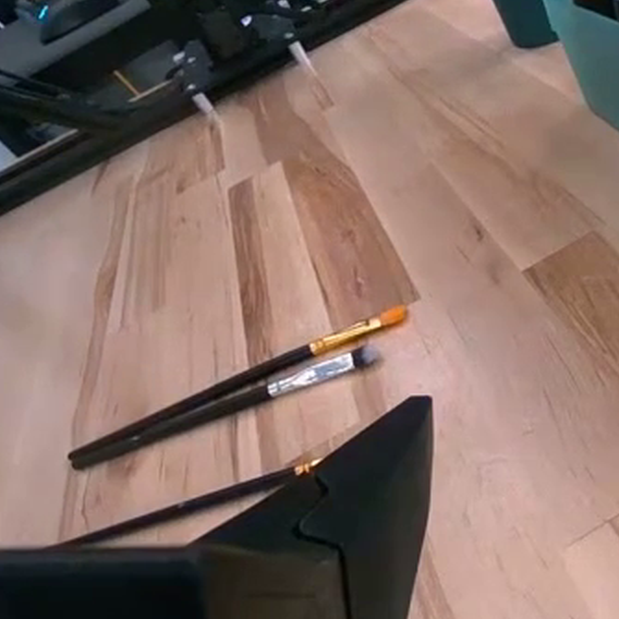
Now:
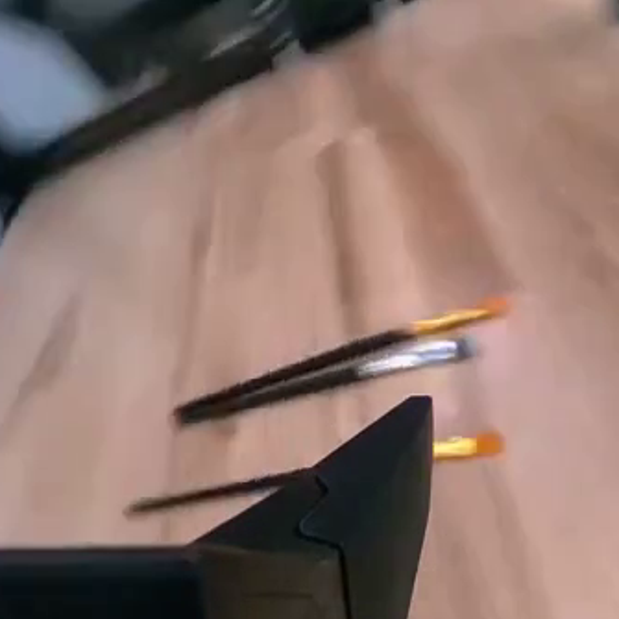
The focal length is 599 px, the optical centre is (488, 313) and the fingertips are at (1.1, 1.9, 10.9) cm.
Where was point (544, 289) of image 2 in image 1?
[442, 294]
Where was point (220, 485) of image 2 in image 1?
[119, 523]
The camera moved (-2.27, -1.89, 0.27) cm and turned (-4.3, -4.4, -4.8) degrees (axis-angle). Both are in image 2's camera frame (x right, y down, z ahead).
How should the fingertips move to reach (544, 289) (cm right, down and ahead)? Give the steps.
In image 1: (442, 294)
Lens distortion: small
Corrected for the turn = (442, 294) rotated by (4.3, 4.4, 4.8) degrees = (492, 247)
Parallax in x = 492 - 544 = -52 px
Pixels from centre = 492 - 488 = 4 px
Depth = (focal length × move right - pixels from centre × move ahead) / parallax = (599 × (-2.27) - 4 × 0.27) / (-52) = (-1359.73 - 1.08) / (-52) = -1360.81 / (-52) = 26.2 cm
Right of the camera = (x - centre x) × depth / focal length = (544 - 488) × 26.2 / 599 = 2.4 cm
Down from the camera = (y - centre y) × depth / focal length = (289 - 313) × 26.2 / 599 = -1.0 cm
From the fingertips = (right, down, depth) - fingertips = (2.4, -1.0, 26.2) - (1.1, 1.9, 10.9) = (1.3, -2.9, 15.3) cm
If I closed now, would that point be between the fingertips? no
